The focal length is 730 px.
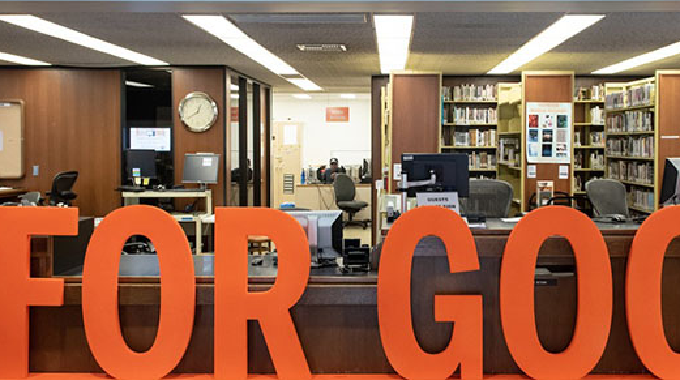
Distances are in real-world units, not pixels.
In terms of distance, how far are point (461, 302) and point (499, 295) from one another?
0.35 metres

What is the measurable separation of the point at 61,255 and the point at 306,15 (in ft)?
9.31

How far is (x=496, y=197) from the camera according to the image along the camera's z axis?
7.67 m

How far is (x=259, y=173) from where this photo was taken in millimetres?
14263

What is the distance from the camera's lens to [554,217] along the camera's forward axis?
4435 mm

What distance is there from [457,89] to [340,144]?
8.00 m

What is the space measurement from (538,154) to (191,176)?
16.0 feet

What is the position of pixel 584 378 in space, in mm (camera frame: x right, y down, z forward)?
(1556, 1199, 4545)

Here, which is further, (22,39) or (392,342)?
(22,39)

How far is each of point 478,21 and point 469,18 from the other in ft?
0.59

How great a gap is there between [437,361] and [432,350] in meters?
0.25

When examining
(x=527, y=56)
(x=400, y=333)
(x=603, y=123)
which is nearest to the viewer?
(x=400, y=333)

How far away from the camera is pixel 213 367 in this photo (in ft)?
15.9

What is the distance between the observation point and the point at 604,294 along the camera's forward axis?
4.39 metres

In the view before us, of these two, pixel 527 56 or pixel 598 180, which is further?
pixel 527 56

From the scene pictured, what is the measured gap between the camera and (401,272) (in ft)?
14.7

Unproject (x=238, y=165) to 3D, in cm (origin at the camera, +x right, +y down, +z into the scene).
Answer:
(-171, -42, 1256)

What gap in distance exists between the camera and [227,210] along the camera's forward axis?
4.59 m

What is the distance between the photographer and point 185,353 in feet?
16.0

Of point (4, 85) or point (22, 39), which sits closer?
point (22, 39)

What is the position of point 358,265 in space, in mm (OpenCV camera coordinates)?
(126, 502, 4849)

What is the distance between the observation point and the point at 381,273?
14.7 feet

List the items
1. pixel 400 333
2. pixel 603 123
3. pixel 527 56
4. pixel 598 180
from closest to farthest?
pixel 400 333, pixel 598 180, pixel 527 56, pixel 603 123
